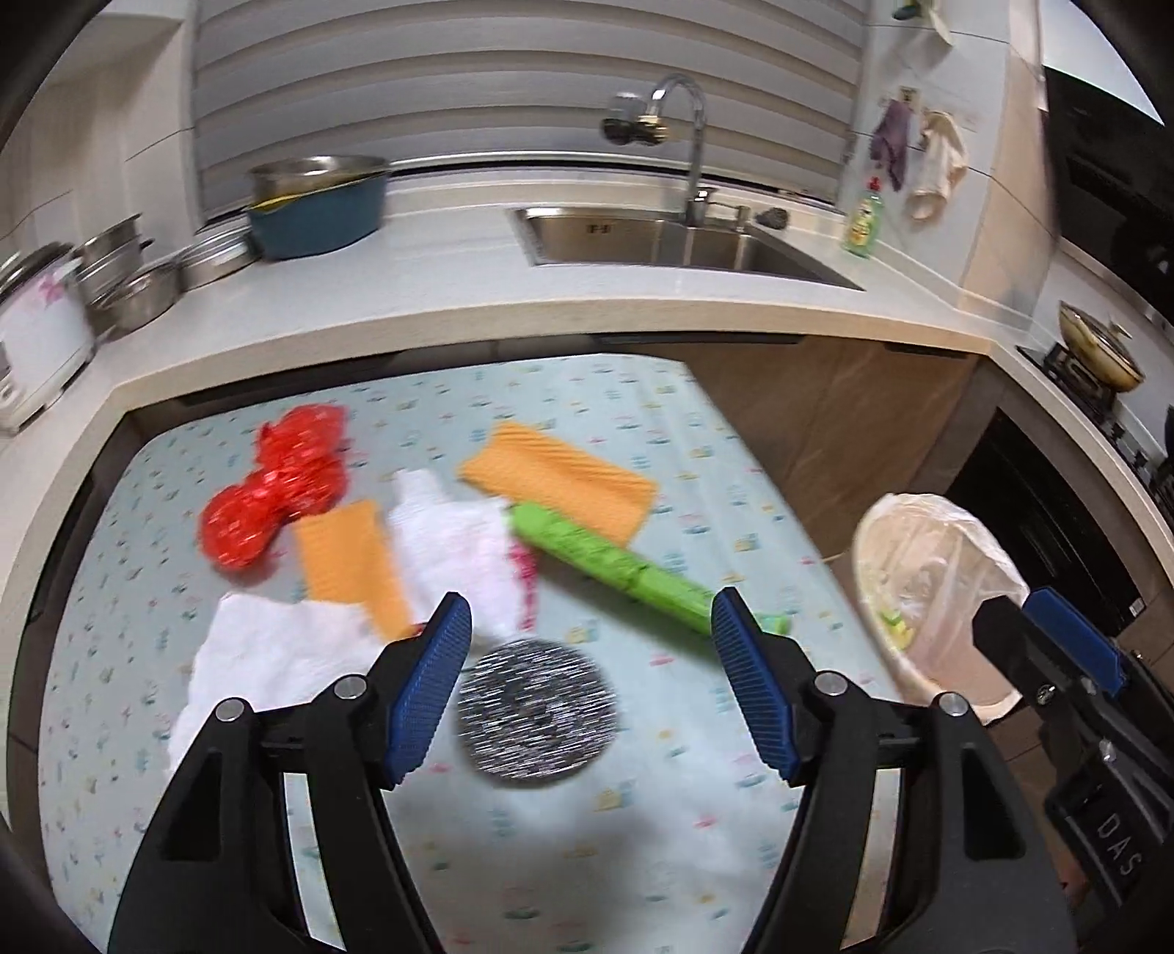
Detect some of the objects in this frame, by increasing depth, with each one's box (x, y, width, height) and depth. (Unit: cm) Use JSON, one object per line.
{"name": "white towel", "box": [168, 593, 216, 180], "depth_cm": 21.5}
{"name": "white towel", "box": [388, 470, 137, 179], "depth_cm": 22.8}
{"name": "orange cloth", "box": [293, 500, 123, 142], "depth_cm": 25.6}
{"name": "red plastic bag", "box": [200, 405, 146, 165], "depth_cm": 28.2}
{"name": "orange cloth", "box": [459, 422, 198, 125], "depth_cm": 33.2}
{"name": "white trash bin", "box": [851, 495, 178, 229], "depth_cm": 41.0}
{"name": "metal pot", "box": [249, 156, 139, 49], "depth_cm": 46.6}
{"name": "chrome faucet", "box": [601, 73, 112, 154], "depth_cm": 55.2}
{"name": "stainless steel sink", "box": [512, 207, 347, 83], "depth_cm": 81.5}
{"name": "dish soap bottle", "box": [843, 176, 40, 82], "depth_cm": 84.3}

